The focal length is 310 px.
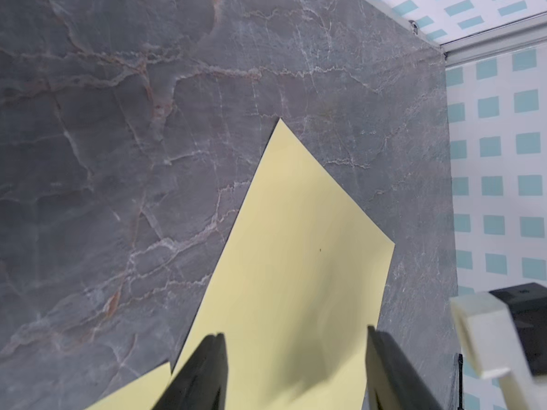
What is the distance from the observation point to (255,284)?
188 mm

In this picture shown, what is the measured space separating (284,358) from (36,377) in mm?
130

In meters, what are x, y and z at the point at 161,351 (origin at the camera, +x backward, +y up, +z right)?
(-0.150, -0.062, -0.050)

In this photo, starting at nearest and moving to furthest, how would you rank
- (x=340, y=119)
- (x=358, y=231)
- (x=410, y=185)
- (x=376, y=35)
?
1. (x=340, y=119)
2. (x=358, y=231)
3. (x=376, y=35)
4. (x=410, y=185)

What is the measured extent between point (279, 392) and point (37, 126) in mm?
184

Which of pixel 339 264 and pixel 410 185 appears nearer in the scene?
pixel 339 264

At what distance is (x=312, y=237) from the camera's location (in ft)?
0.736

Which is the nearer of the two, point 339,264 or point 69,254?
point 69,254

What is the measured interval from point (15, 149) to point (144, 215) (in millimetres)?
50

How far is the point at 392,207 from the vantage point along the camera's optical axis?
314mm

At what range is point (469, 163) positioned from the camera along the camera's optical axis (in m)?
0.506

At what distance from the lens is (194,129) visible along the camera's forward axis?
15.8 centimetres

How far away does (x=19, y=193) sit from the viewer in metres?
0.113

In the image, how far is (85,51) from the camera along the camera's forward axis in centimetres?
12.4

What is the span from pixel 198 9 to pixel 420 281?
1.150 feet

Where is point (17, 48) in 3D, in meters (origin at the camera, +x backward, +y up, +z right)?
(-0.110, 0.052, -0.089)

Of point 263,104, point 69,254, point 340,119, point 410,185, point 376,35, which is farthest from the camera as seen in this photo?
point 410,185

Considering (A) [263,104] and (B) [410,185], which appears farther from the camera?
(B) [410,185]

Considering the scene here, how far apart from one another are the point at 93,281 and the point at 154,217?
0.107 feet

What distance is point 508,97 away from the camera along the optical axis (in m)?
0.455

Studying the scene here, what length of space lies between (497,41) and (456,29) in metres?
0.069

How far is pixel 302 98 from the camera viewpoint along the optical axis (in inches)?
8.46

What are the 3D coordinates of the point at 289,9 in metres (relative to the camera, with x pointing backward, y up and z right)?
(-0.205, 0.127, 0.012)
